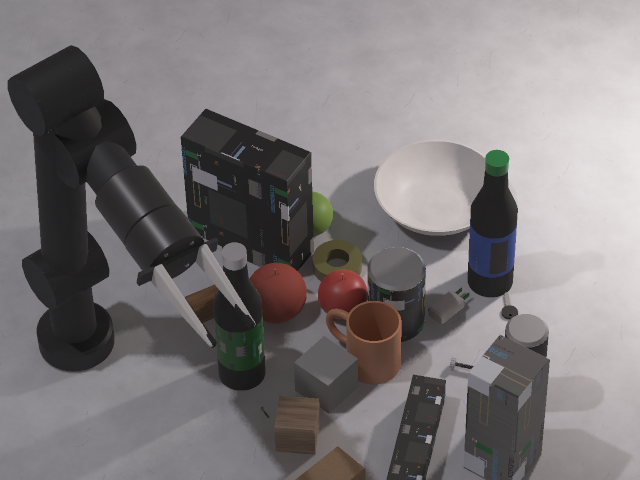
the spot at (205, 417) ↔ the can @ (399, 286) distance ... 0.3 metres
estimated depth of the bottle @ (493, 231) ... 2.9 metres
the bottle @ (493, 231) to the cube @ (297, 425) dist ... 0.4 metres
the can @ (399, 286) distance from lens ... 2.9 metres
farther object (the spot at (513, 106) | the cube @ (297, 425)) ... The spot at (513, 106)
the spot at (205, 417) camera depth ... 2.9 metres
